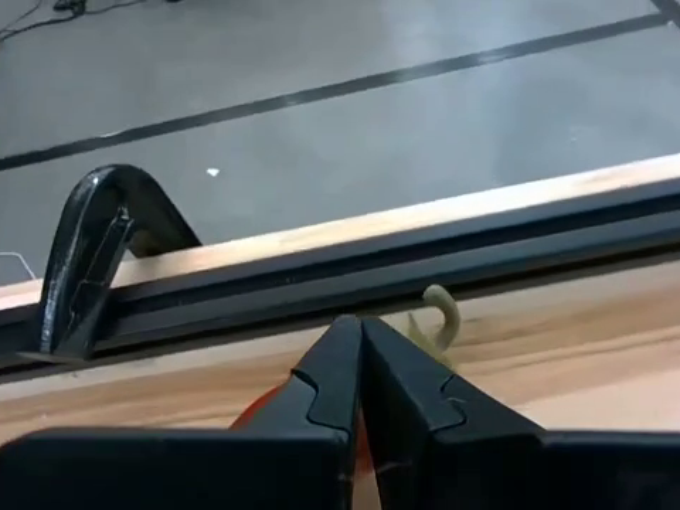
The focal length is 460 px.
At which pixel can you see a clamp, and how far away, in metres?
[88,262], 0.147 metres

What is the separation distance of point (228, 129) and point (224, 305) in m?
1.416

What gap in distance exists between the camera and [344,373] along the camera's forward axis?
75 millimetres

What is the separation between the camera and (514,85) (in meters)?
1.401

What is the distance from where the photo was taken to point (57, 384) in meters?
0.160

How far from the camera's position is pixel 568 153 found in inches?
47.98

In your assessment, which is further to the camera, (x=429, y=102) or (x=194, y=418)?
(x=429, y=102)

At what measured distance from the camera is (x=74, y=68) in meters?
1.788

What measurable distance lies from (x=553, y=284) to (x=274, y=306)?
92 mm

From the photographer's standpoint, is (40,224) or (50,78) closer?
(40,224)

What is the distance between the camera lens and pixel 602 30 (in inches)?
58.95

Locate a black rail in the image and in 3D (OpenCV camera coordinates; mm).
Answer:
(437, 255), at (32, 0, 152)

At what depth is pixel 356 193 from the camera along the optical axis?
1.225 meters

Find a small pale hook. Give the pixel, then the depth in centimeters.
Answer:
(452, 318), 14.2 centimeters

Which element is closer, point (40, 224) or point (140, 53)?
point (40, 224)

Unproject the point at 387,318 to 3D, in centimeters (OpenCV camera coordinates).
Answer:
(1.5, 2.1, 15.1)

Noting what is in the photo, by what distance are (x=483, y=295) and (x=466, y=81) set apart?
1448 mm

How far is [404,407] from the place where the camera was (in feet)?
0.226

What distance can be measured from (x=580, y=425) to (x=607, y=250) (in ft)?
0.181

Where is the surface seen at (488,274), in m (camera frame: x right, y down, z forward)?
(0.047, 0.006, 0.148)
